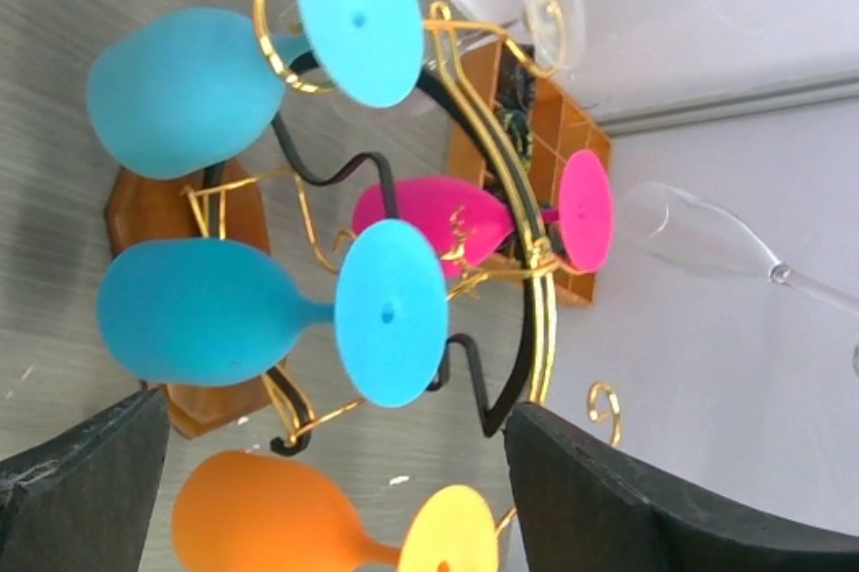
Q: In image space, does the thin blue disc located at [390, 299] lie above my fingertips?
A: yes
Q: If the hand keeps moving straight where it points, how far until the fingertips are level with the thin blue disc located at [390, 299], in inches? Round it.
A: about 4 inches
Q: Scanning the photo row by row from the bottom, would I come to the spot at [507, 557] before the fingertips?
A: yes
